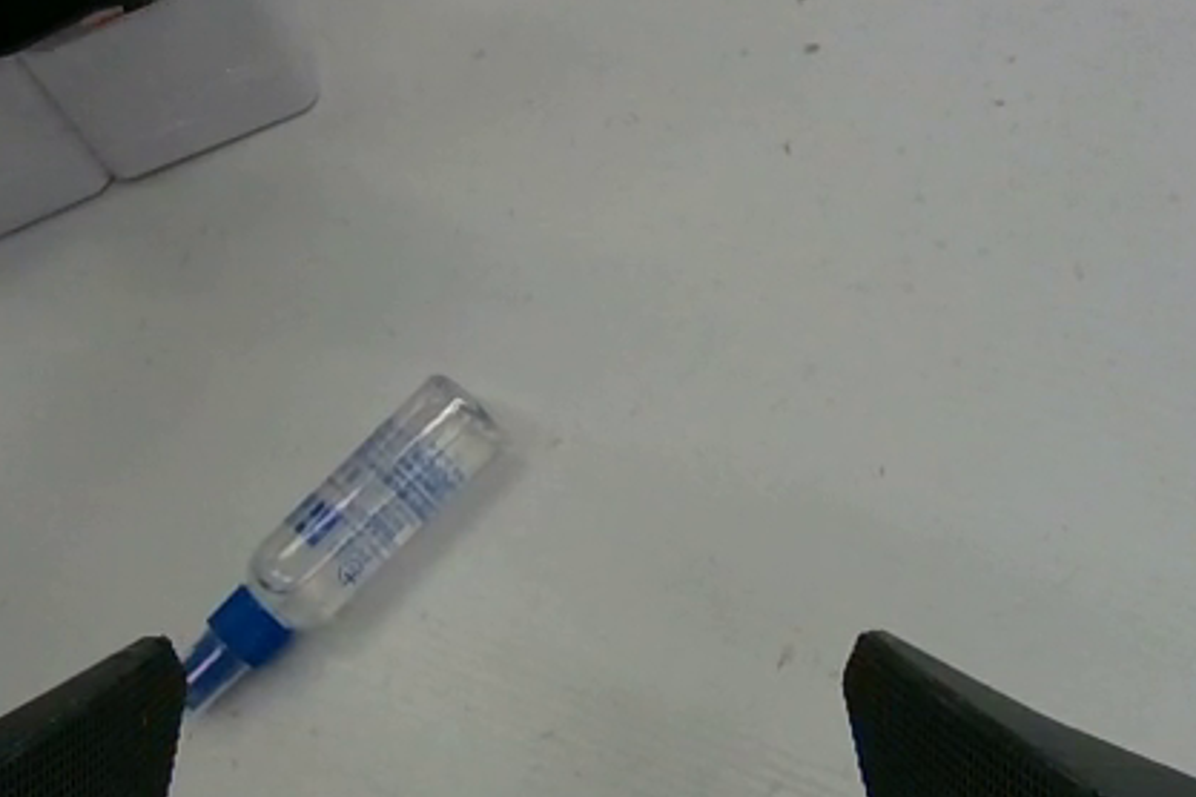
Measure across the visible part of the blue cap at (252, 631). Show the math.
Physical span ≈ 2.3 cm
Edge pixels: (223, 602), (276, 654)
Span in pixels = √((276 - 223)² + (654 - 602)²) = 74 px
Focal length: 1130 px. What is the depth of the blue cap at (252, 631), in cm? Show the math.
Distance from the camera = focal length × physical span / span in pixels = 1130 × 2.3 / 74 = 35.1 cm
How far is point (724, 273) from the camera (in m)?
0.38
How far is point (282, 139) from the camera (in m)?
0.45
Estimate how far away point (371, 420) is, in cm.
39.0
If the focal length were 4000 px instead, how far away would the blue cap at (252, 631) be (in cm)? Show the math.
Distance from the camera = focal length × physical span / span in pixels = 4000 × 2.3 / 74 = 124.3 cm
